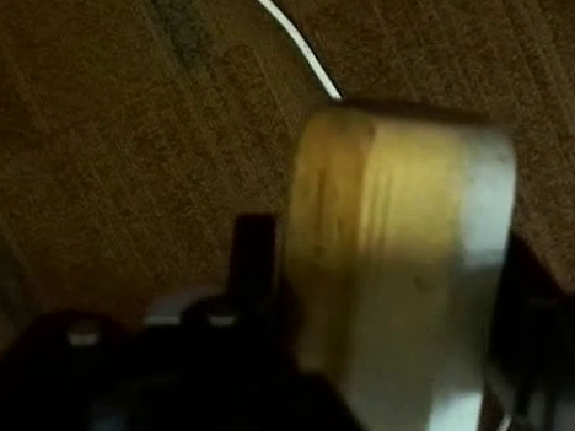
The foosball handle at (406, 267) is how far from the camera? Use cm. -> 14.3 centimeters
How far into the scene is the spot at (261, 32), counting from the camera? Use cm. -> 98.7 centimeters
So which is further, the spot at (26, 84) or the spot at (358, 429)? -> the spot at (26, 84)
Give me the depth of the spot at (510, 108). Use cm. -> 105.2 centimeters
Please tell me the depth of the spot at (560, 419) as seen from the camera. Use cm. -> 13.2 centimeters
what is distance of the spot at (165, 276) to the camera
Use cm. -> 104.0 centimeters
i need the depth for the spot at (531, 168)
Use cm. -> 107.4 centimeters
